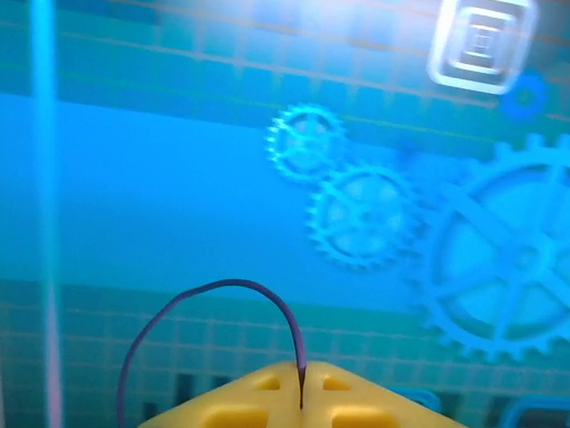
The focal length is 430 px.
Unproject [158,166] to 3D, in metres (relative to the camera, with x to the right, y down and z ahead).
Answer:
(-0.125, -0.047, 0.429)

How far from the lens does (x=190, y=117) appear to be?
0.417 m

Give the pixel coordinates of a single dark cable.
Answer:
(218,284)

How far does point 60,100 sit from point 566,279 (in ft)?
1.933

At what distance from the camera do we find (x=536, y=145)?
0.452 metres

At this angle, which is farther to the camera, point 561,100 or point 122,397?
point 122,397

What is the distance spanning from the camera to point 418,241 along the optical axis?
47.7cm

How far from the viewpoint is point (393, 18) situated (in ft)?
1.322

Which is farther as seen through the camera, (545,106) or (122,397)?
(122,397)

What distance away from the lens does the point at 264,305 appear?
0.486m

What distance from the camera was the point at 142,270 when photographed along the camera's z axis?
1.513ft

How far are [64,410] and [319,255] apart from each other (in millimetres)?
358

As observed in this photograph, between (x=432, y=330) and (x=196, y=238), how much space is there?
303 mm

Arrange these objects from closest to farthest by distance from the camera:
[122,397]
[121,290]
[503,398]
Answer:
[121,290] → [122,397] → [503,398]

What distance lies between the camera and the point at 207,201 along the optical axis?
0.444m

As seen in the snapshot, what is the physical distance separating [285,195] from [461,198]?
7.63 inches

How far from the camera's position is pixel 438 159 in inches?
17.70

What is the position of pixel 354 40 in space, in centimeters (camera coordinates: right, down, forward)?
(6.6, -16.3, 40.7)
